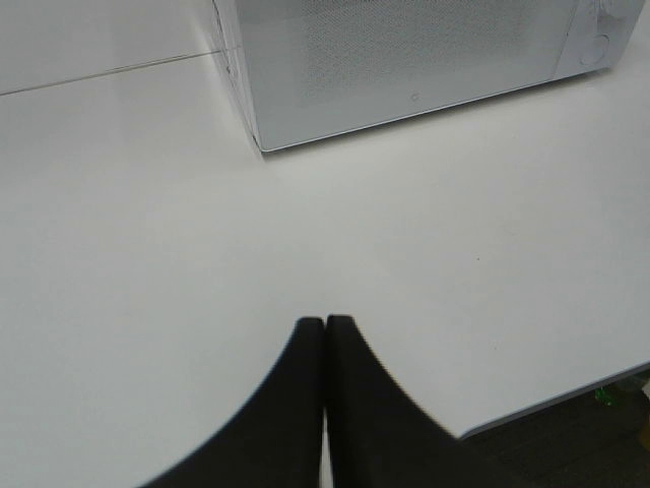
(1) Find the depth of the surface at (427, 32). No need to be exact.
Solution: Roughly 48 cm.
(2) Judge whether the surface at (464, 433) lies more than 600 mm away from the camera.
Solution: No
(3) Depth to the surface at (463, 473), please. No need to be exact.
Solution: 6 cm or so.
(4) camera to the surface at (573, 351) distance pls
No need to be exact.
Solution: Its depth is about 38 cm.
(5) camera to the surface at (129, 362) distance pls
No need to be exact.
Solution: The surface at (129, 362) sits about 39 cm away.
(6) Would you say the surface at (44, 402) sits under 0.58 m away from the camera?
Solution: Yes
